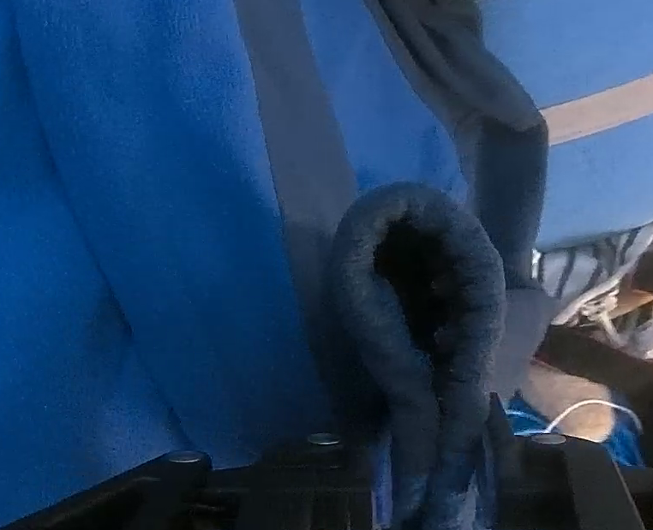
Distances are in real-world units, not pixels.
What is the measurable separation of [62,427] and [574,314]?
545 millimetres

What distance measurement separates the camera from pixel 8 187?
0.150m

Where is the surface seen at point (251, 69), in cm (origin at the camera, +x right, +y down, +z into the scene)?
(-3.0, -7.4, 23.7)

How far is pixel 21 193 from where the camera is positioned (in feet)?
0.504

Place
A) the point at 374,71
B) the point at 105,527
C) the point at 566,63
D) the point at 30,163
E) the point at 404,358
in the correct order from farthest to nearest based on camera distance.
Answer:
the point at 566,63, the point at 374,71, the point at 30,163, the point at 404,358, the point at 105,527

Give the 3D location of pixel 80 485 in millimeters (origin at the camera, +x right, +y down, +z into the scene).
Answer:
(-70, 59, 161)

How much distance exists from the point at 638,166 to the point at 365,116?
30.6 cm

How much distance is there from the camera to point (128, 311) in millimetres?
187

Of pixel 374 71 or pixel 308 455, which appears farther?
pixel 374 71

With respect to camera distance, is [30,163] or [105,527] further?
[30,163]

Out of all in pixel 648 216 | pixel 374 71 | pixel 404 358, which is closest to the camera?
pixel 404 358

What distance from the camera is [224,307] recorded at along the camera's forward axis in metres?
0.205

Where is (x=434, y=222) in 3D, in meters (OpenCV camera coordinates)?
(0.021, -0.008, 0.121)

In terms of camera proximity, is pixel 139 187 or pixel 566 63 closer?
pixel 139 187

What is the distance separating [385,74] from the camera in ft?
1.252

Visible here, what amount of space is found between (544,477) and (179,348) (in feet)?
0.435

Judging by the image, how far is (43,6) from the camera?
0.144 m

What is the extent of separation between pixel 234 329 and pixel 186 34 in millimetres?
98

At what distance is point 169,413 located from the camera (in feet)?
0.663

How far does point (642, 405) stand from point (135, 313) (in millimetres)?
598

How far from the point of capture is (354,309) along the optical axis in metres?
0.122

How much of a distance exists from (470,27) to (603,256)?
303mm

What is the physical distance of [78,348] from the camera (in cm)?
16.9
